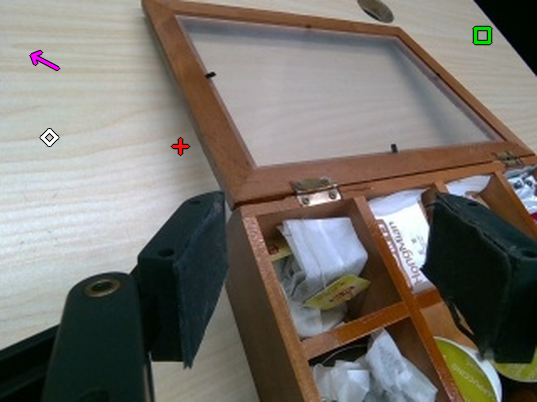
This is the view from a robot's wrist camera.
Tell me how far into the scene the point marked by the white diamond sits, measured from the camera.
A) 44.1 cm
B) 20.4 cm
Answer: B
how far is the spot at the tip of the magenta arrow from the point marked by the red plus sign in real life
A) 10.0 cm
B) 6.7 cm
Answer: A
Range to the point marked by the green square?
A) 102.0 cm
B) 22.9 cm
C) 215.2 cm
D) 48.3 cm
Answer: D
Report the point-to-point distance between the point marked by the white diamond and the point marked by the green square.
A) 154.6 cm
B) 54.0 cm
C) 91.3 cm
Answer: B
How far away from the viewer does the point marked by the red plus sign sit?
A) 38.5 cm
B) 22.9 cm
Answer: B
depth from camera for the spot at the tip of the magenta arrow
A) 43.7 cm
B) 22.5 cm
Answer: B
